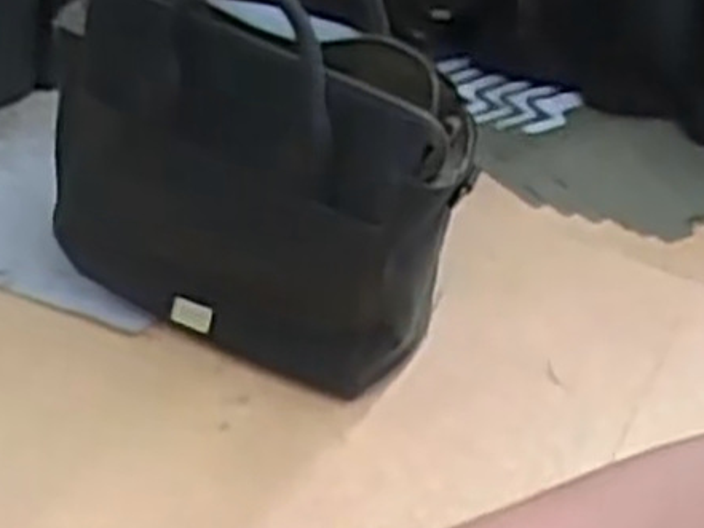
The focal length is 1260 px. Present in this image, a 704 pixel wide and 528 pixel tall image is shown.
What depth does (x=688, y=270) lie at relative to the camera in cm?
95.6

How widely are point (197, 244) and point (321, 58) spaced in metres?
0.129

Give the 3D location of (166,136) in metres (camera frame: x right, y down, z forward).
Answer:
(-0.107, -0.073, 0.725)

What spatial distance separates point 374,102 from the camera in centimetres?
70.7

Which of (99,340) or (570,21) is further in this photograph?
(570,21)

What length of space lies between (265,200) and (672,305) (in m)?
0.352

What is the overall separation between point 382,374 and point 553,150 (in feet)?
1.347

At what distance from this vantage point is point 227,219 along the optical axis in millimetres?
718

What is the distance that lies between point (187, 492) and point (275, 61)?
250mm

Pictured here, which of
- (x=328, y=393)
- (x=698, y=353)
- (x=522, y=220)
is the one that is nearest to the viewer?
(x=328, y=393)

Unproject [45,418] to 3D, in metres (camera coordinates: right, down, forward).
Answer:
(-0.182, 0.092, 0.737)

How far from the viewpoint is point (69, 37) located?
77.3cm

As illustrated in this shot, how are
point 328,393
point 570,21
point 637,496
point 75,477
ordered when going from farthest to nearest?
point 570,21 > point 328,393 > point 75,477 > point 637,496

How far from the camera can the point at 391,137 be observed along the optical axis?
694 millimetres

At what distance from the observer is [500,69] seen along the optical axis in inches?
45.89

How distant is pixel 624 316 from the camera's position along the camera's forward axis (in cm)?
89.6

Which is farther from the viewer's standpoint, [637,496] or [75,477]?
[75,477]

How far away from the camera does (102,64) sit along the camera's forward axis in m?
0.742

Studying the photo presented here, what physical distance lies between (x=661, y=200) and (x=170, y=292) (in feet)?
1.577

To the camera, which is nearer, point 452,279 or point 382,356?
point 382,356

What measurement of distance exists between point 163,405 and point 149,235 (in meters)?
0.105

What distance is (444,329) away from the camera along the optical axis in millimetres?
851

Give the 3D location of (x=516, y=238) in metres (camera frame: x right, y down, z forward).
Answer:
(0.124, -0.019, 0.963)
